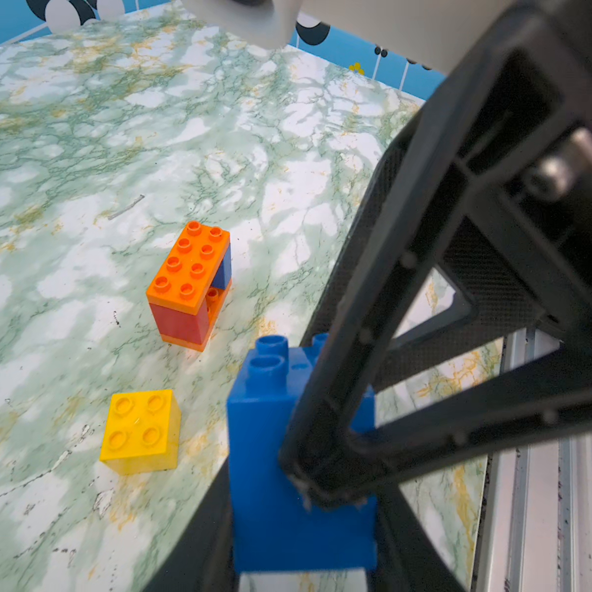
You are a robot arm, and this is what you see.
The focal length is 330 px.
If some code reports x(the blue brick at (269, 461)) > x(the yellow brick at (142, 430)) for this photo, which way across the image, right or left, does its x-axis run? right
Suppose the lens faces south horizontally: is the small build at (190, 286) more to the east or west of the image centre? east
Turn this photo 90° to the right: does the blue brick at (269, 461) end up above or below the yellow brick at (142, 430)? below
